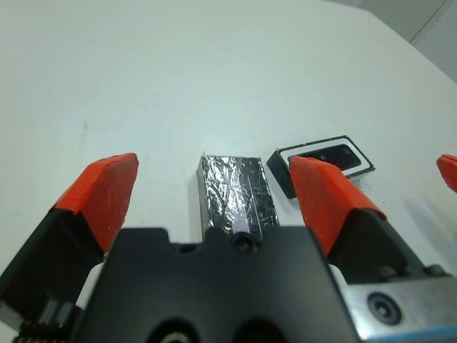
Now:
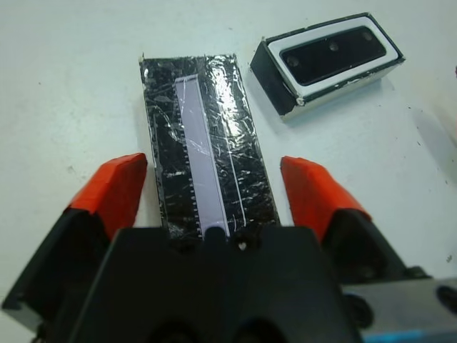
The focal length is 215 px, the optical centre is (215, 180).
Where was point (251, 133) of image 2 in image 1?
[272, 210]
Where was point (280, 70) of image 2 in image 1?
[289, 169]
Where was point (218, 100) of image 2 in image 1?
[250, 185]
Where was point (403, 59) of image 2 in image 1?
[374, 168]
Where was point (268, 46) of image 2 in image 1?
[280, 154]
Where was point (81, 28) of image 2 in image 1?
[157, 129]
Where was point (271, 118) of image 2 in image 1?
[282, 200]
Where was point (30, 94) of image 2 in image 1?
hidden
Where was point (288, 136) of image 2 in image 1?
[295, 214]
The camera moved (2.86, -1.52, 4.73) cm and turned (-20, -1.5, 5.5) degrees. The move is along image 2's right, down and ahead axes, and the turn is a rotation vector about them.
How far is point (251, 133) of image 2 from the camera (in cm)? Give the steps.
In image 1: (272, 210)
Lens distortion: small
Without the rotation = (272, 210) rotated by (20, 1.5, -5.5) degrees = (278, 128)
Disparity in x = 278 - 251 = 27 px
Pixels from centre = 278 - 215 = 63 px
Depth = (focal length * move right - pixels from centre * move ahead) / disparity = (215 * 2.86 - 63 * 4.73) / 27 = (614.9 - 297.99) / 27 = 316.91 / 27 = 11.7 cm
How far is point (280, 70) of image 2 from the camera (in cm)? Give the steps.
In image 1: (289, 169)
Lens distortion: small
Without the rotation = (289, 169) rotated by (20, 1.5, -5.5) degrees = (297, 80)
Disparity in x = 297 - 280 = 17 px
Pixels from centre = 297 - 215 = 82 px
Depth = (focal length * move right - pixels from centre * move ahead) / disparity = (215 * 2.86 - 82 * 4.73) / 17 = (614.9 - 387.86) / 17 = 227.04 / 17 = 13.4 cm
